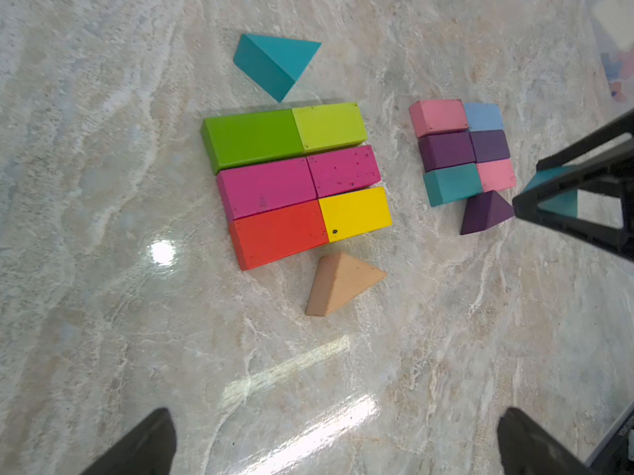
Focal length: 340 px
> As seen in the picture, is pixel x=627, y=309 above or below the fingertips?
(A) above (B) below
A
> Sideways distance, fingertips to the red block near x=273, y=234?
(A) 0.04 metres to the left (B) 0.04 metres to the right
A
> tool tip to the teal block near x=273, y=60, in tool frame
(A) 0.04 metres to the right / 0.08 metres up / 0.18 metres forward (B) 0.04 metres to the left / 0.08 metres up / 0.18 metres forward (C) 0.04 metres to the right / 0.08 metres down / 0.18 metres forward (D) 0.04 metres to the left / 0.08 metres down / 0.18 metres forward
B
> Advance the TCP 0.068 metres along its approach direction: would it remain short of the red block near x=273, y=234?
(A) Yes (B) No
A
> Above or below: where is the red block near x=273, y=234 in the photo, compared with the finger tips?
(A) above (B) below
A
